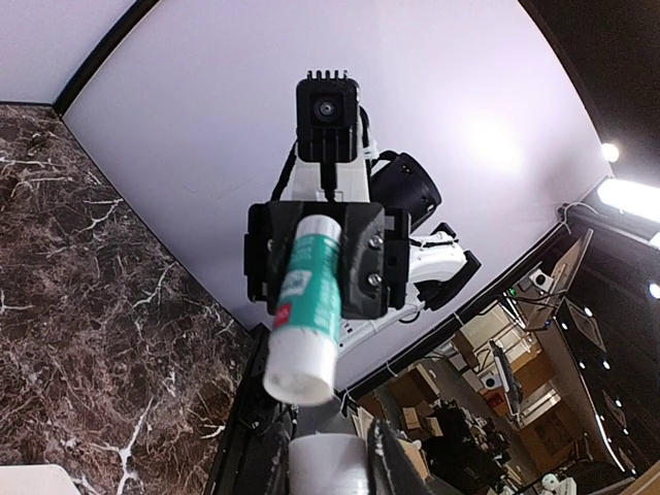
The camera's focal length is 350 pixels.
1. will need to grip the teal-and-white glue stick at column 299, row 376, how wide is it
Roughly 2.1 cm.
